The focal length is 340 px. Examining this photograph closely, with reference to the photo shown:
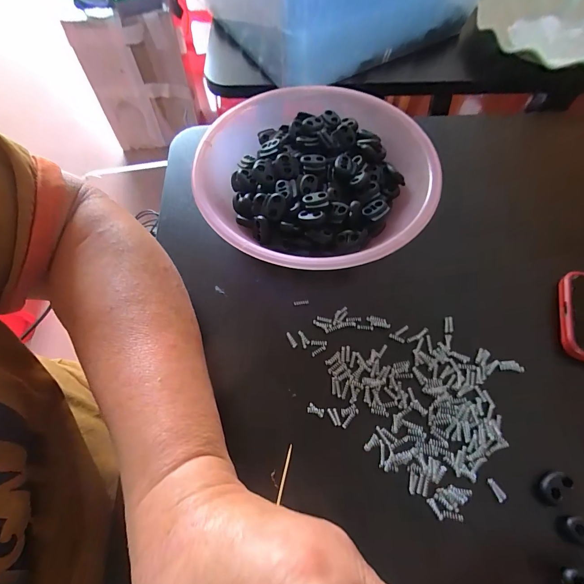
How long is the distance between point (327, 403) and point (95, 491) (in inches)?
6.48

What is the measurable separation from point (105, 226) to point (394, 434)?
0.224m

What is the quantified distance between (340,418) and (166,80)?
1440 millimetres

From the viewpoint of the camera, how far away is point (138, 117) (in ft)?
4.423

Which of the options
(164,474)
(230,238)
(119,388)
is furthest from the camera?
(230,238)

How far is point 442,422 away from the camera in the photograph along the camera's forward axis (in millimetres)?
215

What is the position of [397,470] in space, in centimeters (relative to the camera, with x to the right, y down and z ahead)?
(6.4, 10.9, 20.0)

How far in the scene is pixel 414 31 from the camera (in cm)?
40.6

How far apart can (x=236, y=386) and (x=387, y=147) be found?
0.243 meters

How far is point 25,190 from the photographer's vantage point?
0.606 ft

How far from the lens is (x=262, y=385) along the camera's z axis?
22.6 cm

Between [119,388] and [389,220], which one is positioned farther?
[389,220]

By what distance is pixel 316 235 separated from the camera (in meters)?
0.257

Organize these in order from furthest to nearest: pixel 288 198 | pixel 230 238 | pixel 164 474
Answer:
pixel 288 198, pixel 230 238, pixel 164 474

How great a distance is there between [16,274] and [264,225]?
16.7 cm

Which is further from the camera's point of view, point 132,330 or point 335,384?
point 335,384

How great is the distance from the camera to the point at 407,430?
21.2 centimetres

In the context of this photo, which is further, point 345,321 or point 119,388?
point 345,321

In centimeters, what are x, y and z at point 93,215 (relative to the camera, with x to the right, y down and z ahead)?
(-12.6, -4.8, 21.1)

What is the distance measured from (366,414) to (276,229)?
0.149 m

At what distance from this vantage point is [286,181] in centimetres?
27.4

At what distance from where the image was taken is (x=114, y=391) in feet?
0.505

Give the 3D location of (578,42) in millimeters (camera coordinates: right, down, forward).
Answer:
(341, -296, 440)
